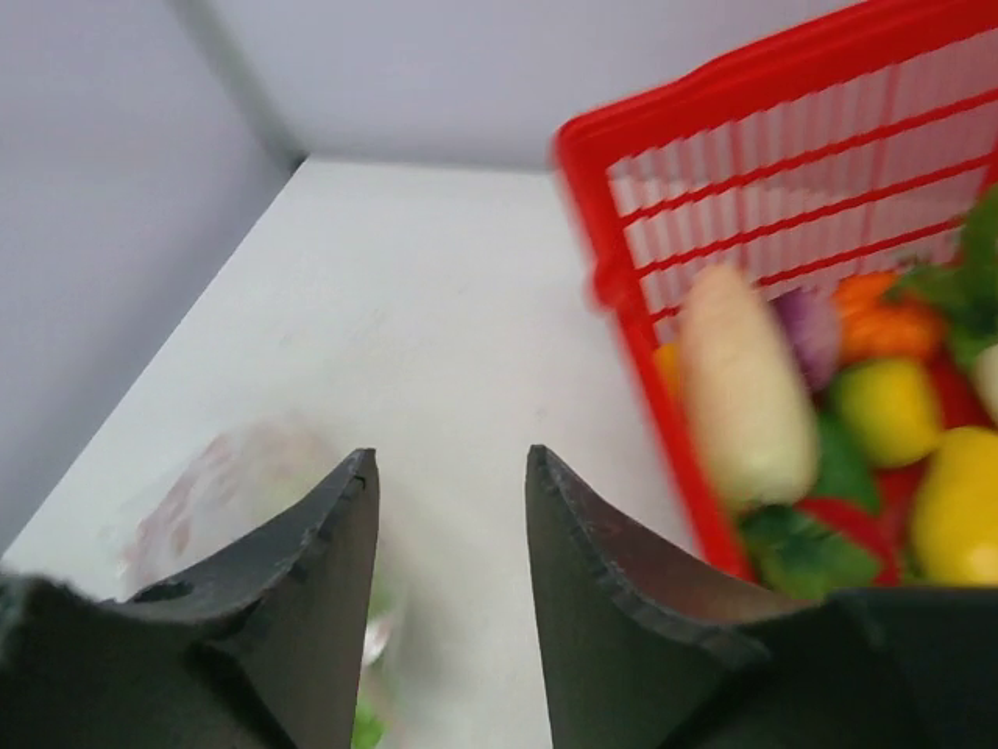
Q: Would the hand remain short of the basket at [802, 164] following a 0.44 m forward move along its axis? Write 1 for yes and 0 for no.
A: 0
Q: Tell me whether the jaws would still fall short of the purple onion at [806, 312] once pushed 0.5 m along their axis. Write 1 for yes and 0 for no.
A: 0
Q: Are my fingertips within 0.2 m of the yellow fruit at [986, 503]? Write 1 for yes and 0 for no.
A: 0
Q: Where does the basket at [802, 164] sit, left or right, with respect to the gripper? Answer in a sentence.
A: Measured against the claw, the basket at [802, 164] lies right.
Q: What left-right shift would put the TCP in line with the purple onion at [806, 312]? Answer in a sentence.
A: Relative to the jaws, the side-to-side position of the purple onion at [806, 312] is 0.239 m to the right.
